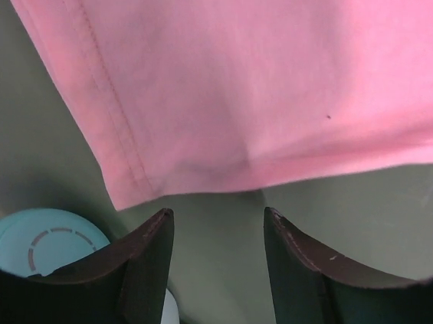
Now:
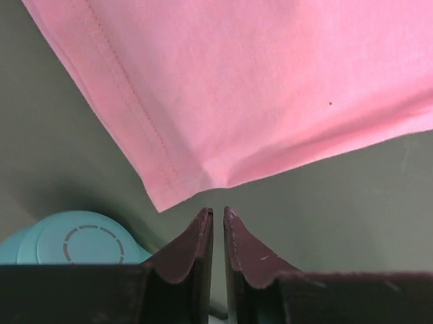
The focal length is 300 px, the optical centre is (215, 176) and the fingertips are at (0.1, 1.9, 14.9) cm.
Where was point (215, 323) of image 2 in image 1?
out of view
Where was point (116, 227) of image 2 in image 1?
[95, 233]
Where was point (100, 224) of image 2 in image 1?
[75, 227]
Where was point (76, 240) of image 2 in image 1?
[44, 245]
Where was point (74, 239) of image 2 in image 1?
[43, 244]
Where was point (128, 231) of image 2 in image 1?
[108, 238]
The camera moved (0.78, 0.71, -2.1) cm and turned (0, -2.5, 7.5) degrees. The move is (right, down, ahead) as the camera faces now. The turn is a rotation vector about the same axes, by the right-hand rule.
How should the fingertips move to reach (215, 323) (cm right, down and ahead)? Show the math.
Same point in image 1: out of view, so can't triangulate
Depth by eye ≈ 24.4 cm
Right of the camera = (x − centre x) × depth / focal length = (215 − 215) × 24.4 / 300 = 0.0 cm
Down from the camera = (y − centre y) × depth / focal length = (323 − 176) × 24.4 / 300 = 12.0 cm
Offset = (right, down, depth) − fingertips = (0.0, 12.0, 24.4) − (0.1, 1.9, 14.9) = (-0.1, 10.1, 9.5) cm
Between the fingers? no
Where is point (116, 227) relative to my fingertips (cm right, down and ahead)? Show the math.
Same point in image 1: (95, 233)
Lens distortion: small
Without the rotation = (95, 233) rotated by (0, 2.5, -7.5) degrees = (118, 246)
Parallax in y = 246 − 227 = 19 px
Pixels from centre = 246 − 176 = 70 px
Depth = (focal length × move down − pixels from centre × move ahead) / parallax = (300 × 0.71 − 70 × (-2.1)) / 19 = (213 − (-147)) / 19 = 360 / 19 = 18.9 cm
Right of the camera = (x − centre x) × depth / focal length = (116 − 215) × 18.9 / 300 = -6.2 cm
Down from the camera = (y − centre y) × depth / focal length = (227 − 176) × 18.9 / 300 = 3.2 cm
Offset = (right, down, depth) − fingertips = (-6.2, 3.2, 18.9) − (0.1, 1.9, 14.9) = (-6.3, 1.3, 4.0) cm
Between the fingers? no
